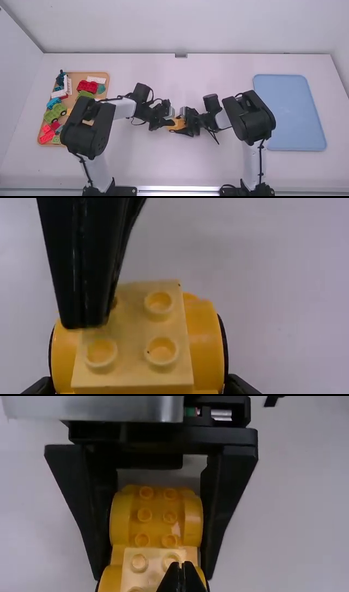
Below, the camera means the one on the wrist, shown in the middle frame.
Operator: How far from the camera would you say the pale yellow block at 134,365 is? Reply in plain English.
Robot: The range from the camera to the pale yellow block at 134,365 is 7.4 cm.
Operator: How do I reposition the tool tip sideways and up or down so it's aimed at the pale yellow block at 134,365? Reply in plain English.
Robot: Lining up the fingers on the pale yellow block at 134,365 means moving them 0.2 cm to the left and 2.2 cm up.
